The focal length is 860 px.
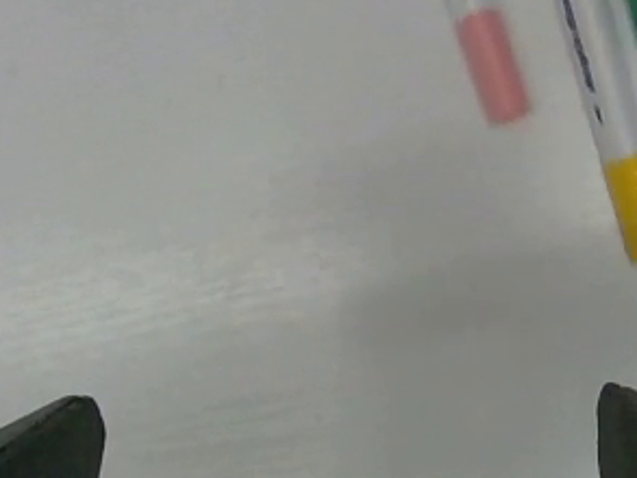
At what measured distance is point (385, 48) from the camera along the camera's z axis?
25.2 cm

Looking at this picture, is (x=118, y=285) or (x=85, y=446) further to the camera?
(x=118, y=285)

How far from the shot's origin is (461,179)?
0.817 feet

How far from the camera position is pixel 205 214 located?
26.8 centimetres

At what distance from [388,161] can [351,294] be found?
4.1 centimetres

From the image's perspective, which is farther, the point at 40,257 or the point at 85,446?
the point at 40,257

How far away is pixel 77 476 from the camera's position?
138mm

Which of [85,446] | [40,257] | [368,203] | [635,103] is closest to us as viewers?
[85,446]

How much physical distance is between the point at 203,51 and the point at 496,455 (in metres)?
0.150

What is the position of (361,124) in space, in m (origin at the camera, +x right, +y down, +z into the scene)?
(0.013, -0.033, 0.255)

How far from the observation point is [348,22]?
25.5 cm

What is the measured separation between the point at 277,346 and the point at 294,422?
24 mm

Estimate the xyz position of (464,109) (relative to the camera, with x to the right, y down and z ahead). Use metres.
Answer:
(0.042, -0.037, 0.248)

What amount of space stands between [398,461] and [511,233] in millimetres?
77

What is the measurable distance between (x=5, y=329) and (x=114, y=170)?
0.065m

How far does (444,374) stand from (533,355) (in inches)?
1.06

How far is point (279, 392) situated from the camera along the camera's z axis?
0.265 meters

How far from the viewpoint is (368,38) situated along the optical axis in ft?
0.831

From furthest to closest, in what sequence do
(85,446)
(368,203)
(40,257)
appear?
(40,257) > (368,203) > (85,446)

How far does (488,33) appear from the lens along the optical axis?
0.245 m

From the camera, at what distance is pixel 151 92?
27.0 centimetres

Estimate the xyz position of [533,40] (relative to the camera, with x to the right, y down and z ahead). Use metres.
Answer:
(0.061, -0.056, 0.242)
